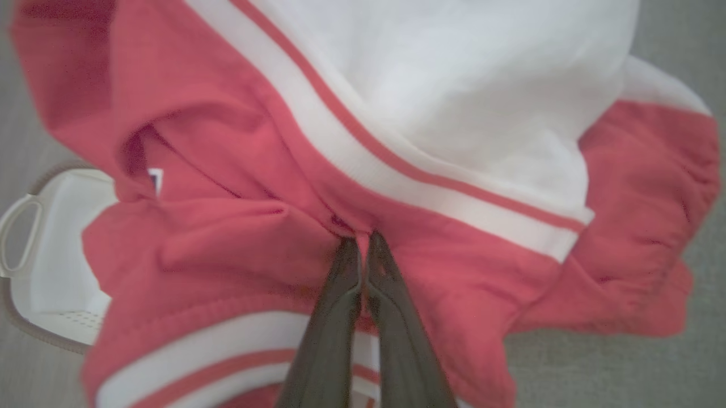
What distance is the spot at pixel (83, 197) from the camera at? (Unit: centimeters) A rough figure will do.
Answer:
39
I'd like the distance from the camera to the spot at pixel (76, 291). (Unit: centimeters) A rough figure will do.
Answer:
38
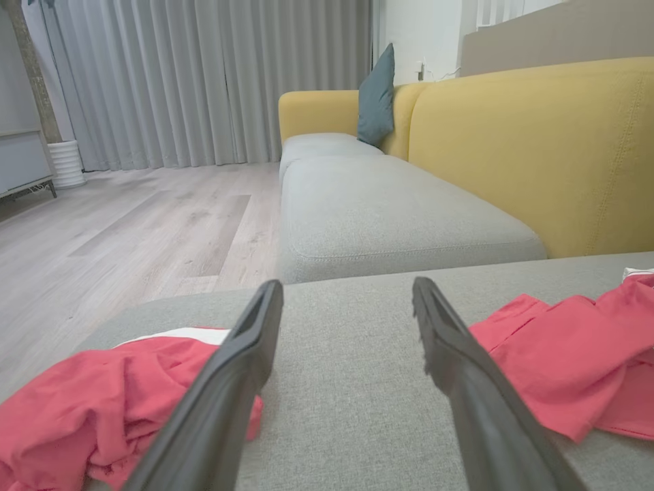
What distance is the garment at pixel (631, 354) from the camera at? (Unit: centimeters) A rough figure will do.
Answer:
22
I'd like the distance from the camera to the cloth at pixel (92, 410). (Unit: centimeters) A rough figure will do.
Answer:
20
